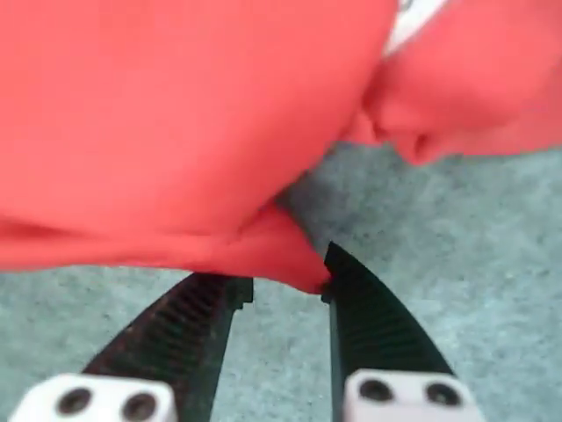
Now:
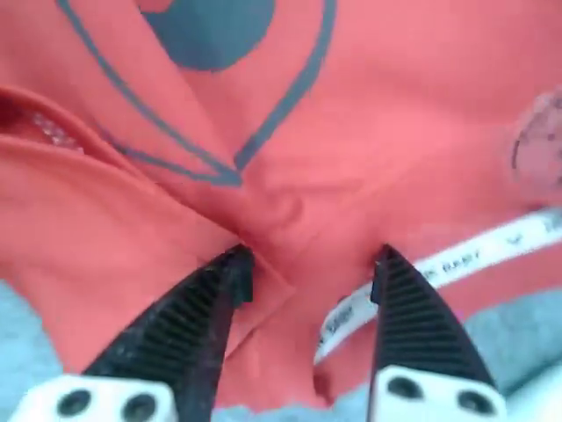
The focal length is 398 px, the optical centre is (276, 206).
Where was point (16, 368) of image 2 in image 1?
out of view
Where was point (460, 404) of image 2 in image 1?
on the gripper
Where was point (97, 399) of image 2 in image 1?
on the gripper
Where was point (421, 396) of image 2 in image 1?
on the gripper
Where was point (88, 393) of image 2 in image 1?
on the gripper
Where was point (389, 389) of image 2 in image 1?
on the gripper
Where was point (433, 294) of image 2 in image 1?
on the gripper
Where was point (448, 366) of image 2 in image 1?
on the gripper
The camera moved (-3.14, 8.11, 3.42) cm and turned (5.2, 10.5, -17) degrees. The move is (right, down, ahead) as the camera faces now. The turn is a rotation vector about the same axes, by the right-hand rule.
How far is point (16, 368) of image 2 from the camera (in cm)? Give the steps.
Same point in image 1: out of view, so can't triangulate
Estimated depth ~ 16.0 cm
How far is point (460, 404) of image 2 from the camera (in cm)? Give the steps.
Same point in image 1: it moves with the camera, so can't triangulate
Estimated depth ~ 7.2 cm
